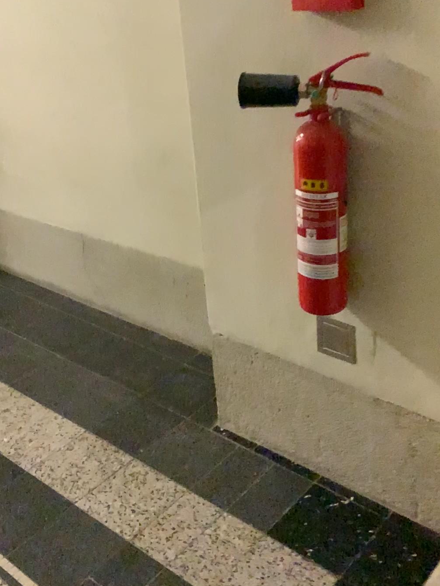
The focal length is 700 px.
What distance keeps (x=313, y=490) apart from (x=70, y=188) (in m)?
1.39

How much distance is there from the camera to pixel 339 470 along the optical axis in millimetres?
1756

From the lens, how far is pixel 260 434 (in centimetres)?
190

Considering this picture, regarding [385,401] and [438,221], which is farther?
[385,401]

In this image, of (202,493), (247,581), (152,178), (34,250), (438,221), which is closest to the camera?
(438,221)

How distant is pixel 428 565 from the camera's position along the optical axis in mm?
1509

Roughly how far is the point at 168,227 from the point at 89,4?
28.5 inches

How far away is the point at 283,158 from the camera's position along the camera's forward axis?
1.47 m

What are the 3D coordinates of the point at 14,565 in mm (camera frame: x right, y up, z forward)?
(-457, -606, 1622)

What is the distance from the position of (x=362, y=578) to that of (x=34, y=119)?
1852 millimetres

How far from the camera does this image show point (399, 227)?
4.42ft

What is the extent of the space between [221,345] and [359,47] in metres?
0.89

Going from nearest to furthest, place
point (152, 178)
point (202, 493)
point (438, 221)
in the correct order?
1. point (438, 221)
2. point (202, 493)
3. point (152, 178)

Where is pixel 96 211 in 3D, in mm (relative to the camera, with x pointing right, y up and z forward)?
(-437, 291, 2475)

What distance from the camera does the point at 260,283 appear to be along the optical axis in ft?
5.50

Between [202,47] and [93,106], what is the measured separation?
842 mm

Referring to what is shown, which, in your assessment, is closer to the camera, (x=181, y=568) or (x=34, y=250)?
(x=181, y=568)

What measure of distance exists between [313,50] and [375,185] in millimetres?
287

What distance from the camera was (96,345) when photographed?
245 cm

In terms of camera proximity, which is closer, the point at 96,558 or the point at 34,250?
the point at 96,558

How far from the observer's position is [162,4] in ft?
6.14

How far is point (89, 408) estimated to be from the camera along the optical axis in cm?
213

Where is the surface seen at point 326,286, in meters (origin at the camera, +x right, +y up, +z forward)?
(0.22, 0.01, 1.46)
